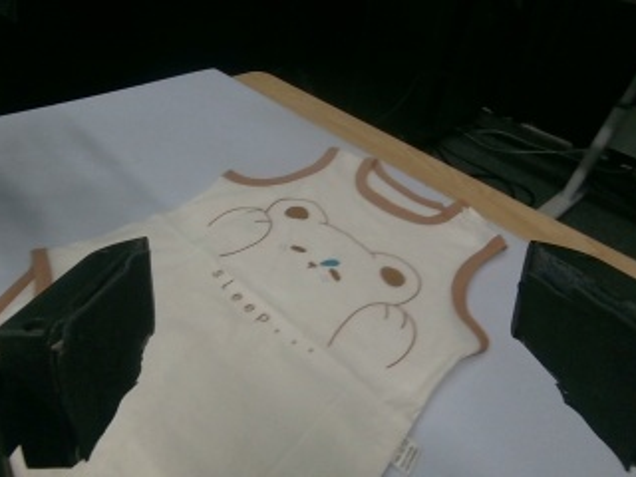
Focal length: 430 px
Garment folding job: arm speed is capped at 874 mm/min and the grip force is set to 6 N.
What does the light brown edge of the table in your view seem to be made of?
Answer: Wood or a wood-look material.
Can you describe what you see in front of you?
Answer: A cream sleeveless baby garment with brown trim lies spread out on a pale surface, with a sleepy bear drawn on its front. Two dark gripper fingers reach in from the left and right sides. Beyond the wooden edge of the table, the background is dark, with some cables visible on the floor.
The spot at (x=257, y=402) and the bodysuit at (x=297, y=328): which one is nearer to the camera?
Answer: The spot at (x=257, y=402).
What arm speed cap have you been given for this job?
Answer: The arm speed is capped at 874 mm/min.
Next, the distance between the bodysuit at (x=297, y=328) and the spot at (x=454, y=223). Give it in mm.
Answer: Approx. 207mm.
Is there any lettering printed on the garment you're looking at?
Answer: Yes, there is.
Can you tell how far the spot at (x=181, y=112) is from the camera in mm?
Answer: Approx. 551mm.
